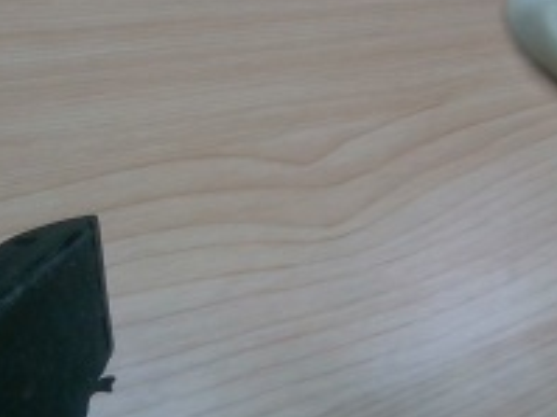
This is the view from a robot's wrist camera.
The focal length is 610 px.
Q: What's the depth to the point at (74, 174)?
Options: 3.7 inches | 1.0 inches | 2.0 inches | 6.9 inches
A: 6.9 inches
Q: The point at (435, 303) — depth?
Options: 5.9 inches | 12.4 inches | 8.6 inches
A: 5.9 inches
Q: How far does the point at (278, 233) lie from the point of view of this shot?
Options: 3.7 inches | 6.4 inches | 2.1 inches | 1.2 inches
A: 6.4 inches
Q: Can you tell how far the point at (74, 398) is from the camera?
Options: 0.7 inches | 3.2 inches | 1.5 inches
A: 3.2 inches
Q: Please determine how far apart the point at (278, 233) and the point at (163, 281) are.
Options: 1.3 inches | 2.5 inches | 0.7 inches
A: 1.3 inches
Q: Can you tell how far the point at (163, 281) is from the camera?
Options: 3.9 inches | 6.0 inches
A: 6.0 inches
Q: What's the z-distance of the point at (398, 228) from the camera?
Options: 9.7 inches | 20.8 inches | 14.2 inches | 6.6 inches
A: 6.6 inches
